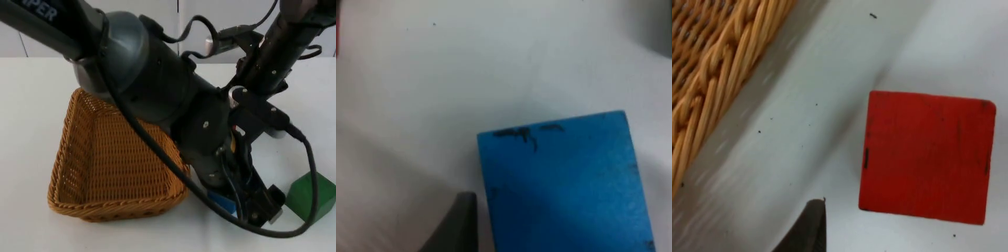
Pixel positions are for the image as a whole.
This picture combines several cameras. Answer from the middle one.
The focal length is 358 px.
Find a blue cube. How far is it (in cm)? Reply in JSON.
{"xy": [564, 181], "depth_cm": 11.2}
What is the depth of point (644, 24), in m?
0.168
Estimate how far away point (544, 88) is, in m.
0.166
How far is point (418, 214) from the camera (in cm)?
16.2
